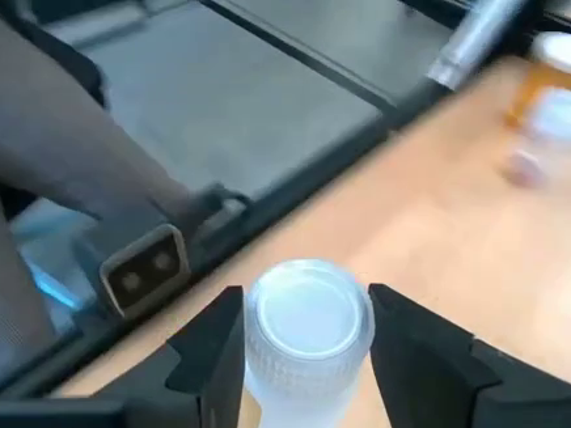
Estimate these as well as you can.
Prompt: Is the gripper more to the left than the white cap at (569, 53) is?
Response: yes

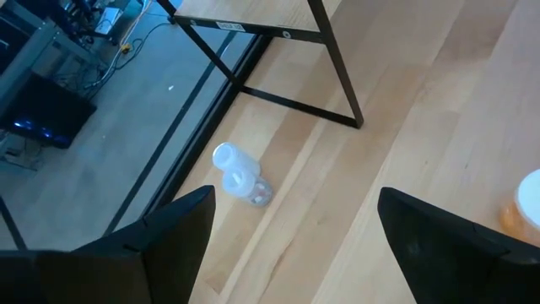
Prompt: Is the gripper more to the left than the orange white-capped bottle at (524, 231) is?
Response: yes

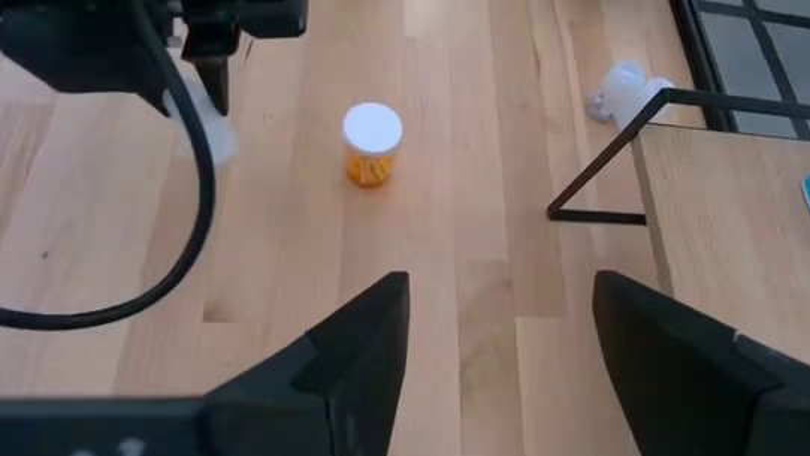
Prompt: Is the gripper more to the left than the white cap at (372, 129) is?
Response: no

